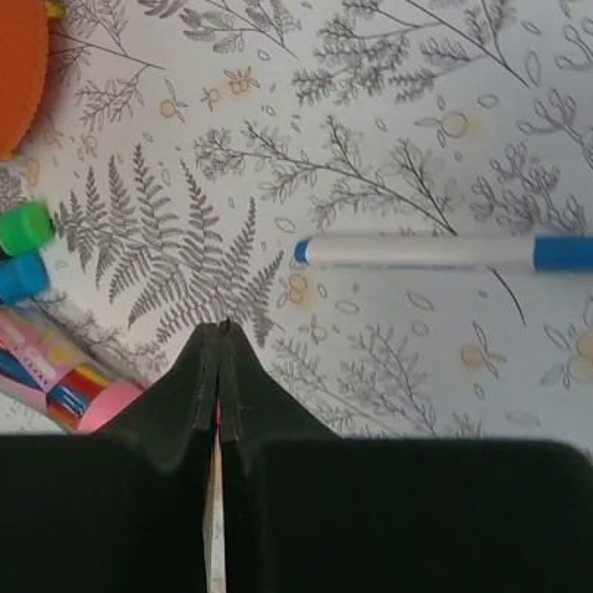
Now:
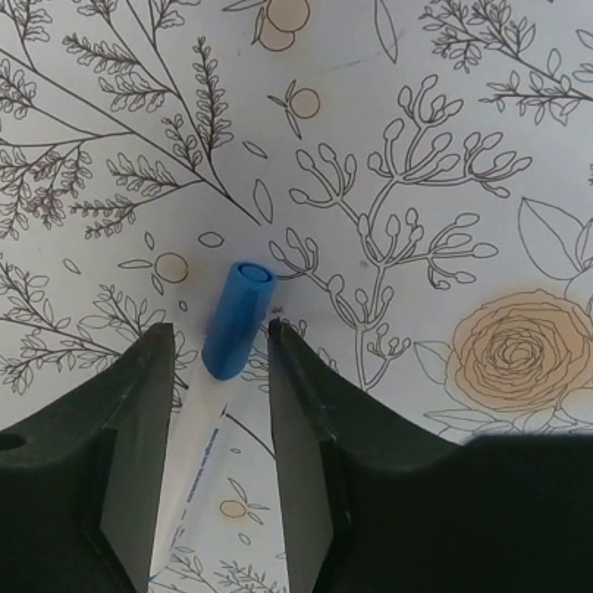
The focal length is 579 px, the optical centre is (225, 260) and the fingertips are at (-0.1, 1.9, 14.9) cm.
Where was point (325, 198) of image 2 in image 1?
[584, 63]
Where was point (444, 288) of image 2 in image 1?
out of view
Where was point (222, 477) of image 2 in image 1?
[467, 321]
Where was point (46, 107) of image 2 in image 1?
[386, 10]
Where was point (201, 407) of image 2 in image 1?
[459, 248]
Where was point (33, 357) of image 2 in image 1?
[338, 199]
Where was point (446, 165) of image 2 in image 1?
out of view
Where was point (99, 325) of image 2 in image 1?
[391, 172]
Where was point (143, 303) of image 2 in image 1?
[427, 154]
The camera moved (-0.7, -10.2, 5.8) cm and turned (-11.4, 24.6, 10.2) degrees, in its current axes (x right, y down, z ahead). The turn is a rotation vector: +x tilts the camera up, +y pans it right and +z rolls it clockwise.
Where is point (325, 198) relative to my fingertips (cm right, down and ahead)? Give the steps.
In image 1: (584, 63)
Lens distortion: small
Without the rotation = (584, 63) rotated by (11.4, -24.6, -10.2) degrees = (270, -76)
Parallax in y = -76 - 198 = -274 px
Pixels from centre = -76 - 260 = -336 px
Depth = (focal length * move down - pixels from centre * move ahead) / parallax = (579 * (-10.2) - (-336) * 5.8) / (-274) = (-5905.8 - (-1948.8)) / (-274) = -3957 / (-274) = 14.4 cm
Right of the camera = (x - centre x) * depth / focal length = (325 - 225) * 14.4 / 579 = 2.5 cm
Down from the camera = (y - centre y) * depth / focal length = (198 - 260) * 14.4 / 579 = -1.5 cm
From the fingertips = (right, down, depth) - fingertips = (2.5, -1.5, 14.4) - (-0.1, 1.9, 14.9) = (2.6, -3.4, -0.5) cm
Would closing now pinch that exact spot? no
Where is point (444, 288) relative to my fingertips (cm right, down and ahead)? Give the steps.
In image 1: out of view, so can't triangulate
Depth ~ 14.9 cm
Right of the camera = (x - centre x) * depth / focal length = (444 - 225) * 14.9 / 579 = 5.6 cm
Down from the camera = (y - centre y) * depth / focal length = (288 - 260) * 14.9 / 579 = 0.7 cm
From the fingertips = (right, down, depth) - fingertips = (5.6, 0.7, 14.9) - (-0.1, 1.9, 14.9) = (5.7, -1.2, 0.0) cm
Would closing now pinch that exact spot? no
